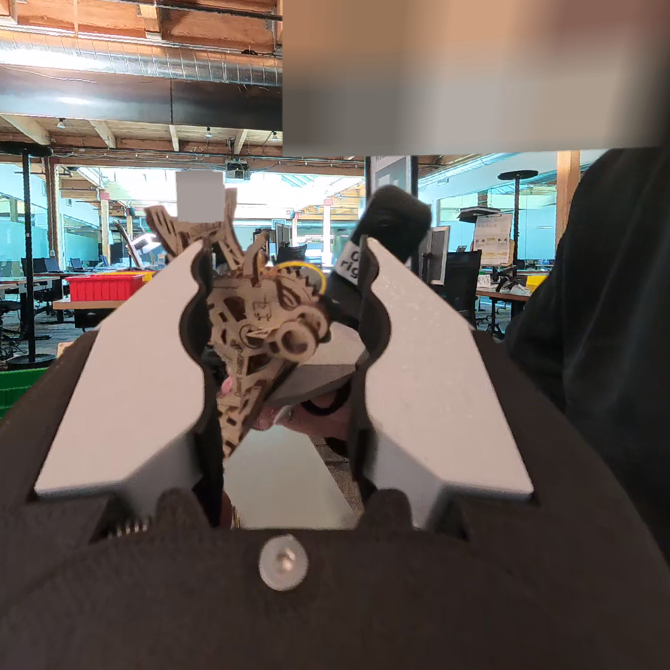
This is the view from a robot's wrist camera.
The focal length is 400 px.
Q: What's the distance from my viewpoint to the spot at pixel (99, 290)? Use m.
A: Estimated at 1.60 metres.
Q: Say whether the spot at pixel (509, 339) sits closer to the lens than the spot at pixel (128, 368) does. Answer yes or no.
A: no
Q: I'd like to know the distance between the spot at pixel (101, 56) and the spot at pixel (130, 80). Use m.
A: About 0.59 metres.
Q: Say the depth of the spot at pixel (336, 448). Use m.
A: Depth: 0.32 metres.
